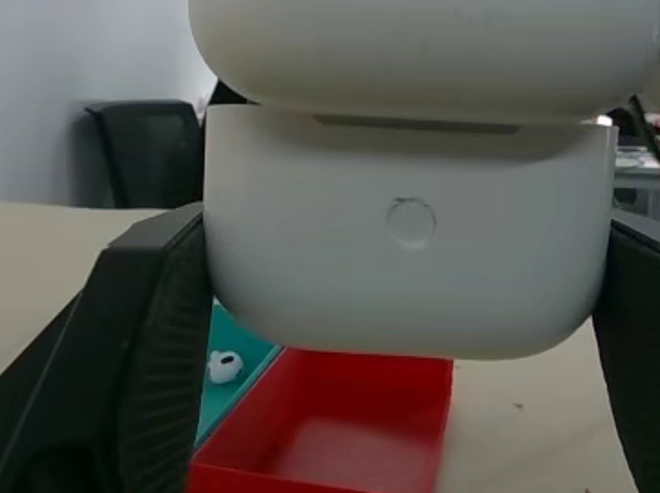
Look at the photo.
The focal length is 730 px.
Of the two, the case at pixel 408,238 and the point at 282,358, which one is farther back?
the point at 282,358
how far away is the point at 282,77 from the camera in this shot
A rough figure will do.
8 centimeters
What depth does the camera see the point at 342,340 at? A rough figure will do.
9 centimeters
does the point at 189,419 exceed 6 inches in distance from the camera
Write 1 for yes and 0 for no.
0
